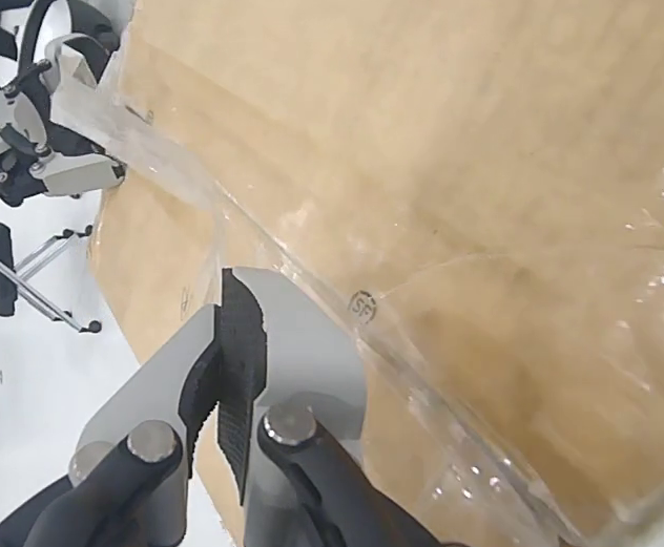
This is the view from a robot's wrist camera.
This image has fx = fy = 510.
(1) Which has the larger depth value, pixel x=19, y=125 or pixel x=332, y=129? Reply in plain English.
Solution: Pixel x=19, y=125 is the farther one.
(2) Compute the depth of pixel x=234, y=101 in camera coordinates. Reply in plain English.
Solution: It's roughly 0.193 meters from the lens.
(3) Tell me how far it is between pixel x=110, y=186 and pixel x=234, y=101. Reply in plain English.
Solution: 0.137 meters or so.
